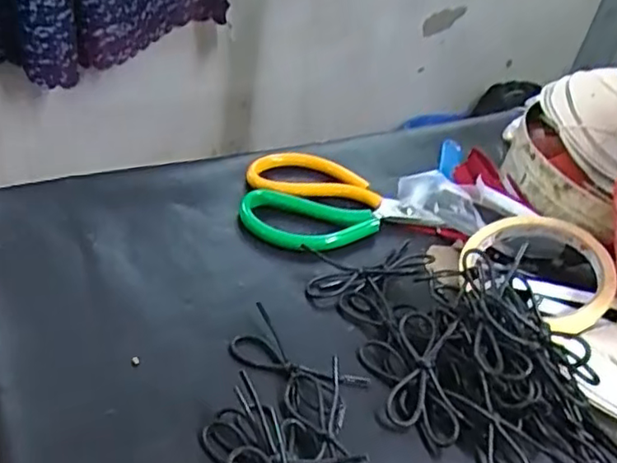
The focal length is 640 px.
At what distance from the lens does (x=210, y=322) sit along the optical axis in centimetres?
37.3

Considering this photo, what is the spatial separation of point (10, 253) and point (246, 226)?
0.155 meters

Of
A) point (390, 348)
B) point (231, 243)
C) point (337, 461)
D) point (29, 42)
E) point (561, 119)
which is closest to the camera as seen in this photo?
point (337, 461)

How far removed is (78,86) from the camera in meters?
1.143

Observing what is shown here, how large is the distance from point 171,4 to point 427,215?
91.8 cm

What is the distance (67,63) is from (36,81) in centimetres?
6.8

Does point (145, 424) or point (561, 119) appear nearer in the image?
point (145, 424)

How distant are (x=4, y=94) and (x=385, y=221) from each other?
3.156 ft

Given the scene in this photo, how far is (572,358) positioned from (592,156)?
0.594 ft

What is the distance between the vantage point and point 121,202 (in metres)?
0.452

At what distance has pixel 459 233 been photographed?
0.465 meters

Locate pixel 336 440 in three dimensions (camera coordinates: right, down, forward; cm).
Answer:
(1.4, 10.2, 31.3)

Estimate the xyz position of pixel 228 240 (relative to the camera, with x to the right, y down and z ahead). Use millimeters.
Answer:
(-55, 7, 436)

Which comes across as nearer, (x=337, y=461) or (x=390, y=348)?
(x=337, y=461)

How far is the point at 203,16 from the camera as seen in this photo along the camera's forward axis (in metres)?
1.278

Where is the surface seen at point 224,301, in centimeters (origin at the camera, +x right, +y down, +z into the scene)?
(-5.2, 4.3, 38.7)

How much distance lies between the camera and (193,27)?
1.210 metres

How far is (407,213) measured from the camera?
473mm

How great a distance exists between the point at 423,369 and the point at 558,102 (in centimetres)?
25.5

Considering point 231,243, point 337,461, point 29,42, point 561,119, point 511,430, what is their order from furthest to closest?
1. point 29,42
2. point 561,119
3. point 231,243
4. point 511,430
5. point 337,461

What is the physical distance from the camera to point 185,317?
37.7 cm

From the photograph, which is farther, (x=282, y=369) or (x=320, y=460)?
(x=282, y=369)

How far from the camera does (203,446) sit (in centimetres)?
31.4
